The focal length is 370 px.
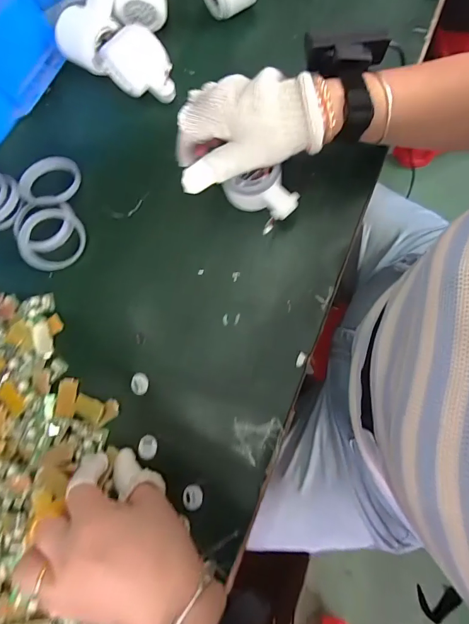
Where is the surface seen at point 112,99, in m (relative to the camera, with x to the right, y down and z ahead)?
(-0.140, -0.258, 0.411)

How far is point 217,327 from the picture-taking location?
369 millimetres

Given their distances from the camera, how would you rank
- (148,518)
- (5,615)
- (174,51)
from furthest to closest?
(174,51) → (5,615) → (148,518)

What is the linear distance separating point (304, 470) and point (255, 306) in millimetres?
241

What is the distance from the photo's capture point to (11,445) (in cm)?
37.6

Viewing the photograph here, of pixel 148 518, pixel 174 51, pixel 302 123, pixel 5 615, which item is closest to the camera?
pixel 302 123

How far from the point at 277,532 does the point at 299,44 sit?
23.90 inches

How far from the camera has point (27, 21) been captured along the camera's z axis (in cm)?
36.9

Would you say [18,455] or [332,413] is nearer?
[18,455]

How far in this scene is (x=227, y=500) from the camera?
13.97 inches

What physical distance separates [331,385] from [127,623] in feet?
0.994

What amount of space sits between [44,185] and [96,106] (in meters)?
0.112

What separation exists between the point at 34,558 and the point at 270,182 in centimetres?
33.4

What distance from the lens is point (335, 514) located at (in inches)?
19.03

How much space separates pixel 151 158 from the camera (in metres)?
0.398

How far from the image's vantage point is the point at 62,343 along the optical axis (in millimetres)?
388

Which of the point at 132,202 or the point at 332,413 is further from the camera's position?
the point at 332,413

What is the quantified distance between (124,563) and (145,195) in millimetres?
312

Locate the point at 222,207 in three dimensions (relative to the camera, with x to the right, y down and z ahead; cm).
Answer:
(-0.9, -11.7, 37.6)

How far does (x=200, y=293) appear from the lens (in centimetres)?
37.7

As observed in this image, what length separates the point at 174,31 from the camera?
15.96 inches

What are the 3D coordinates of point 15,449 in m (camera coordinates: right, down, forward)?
(-0.188, 0.110, 0.376)

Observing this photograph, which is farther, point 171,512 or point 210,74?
point 210,74
